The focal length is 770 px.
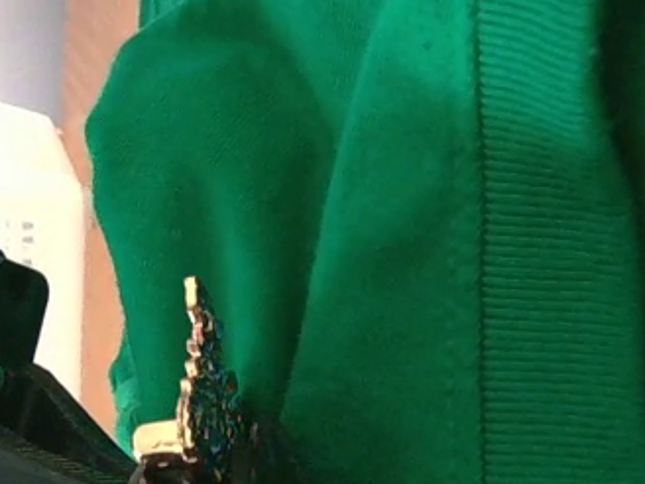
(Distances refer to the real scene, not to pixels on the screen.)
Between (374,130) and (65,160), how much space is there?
375 mm

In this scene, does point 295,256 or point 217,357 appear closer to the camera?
point 217,357

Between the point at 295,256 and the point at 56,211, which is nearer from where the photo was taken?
the point at 295,256

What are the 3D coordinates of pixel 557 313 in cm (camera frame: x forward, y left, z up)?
(8.3, -2.3, -0.7)

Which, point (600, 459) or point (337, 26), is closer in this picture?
point (600, 459)

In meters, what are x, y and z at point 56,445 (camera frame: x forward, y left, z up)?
(0.148, 0.052, -0.040)

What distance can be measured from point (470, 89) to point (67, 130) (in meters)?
0.477

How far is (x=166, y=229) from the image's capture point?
0.155m

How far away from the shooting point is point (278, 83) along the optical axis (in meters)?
0.140

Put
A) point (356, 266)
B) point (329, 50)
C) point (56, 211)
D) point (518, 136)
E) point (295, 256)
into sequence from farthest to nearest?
point (56, 211)
point (295, 256)
point (329, 50)
point (356, 266)
point (518, 136)

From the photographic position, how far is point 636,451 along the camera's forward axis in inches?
3.18

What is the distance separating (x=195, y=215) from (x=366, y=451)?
0.227 feet

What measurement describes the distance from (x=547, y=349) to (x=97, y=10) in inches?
13.89

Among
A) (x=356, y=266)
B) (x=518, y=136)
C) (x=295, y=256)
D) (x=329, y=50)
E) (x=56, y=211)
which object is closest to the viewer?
(x=518, y=136)

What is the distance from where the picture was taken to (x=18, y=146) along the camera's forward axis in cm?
42.3

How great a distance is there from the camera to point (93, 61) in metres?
0.392

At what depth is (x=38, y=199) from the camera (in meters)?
0.380

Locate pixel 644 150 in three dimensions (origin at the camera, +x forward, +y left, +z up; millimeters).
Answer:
(76, -30, 9)

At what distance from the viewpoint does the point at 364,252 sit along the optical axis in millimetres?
100

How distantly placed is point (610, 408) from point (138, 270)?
10.2cm

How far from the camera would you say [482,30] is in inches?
3.17

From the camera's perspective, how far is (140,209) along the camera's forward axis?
0.155 m

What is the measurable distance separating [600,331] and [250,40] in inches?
3.31
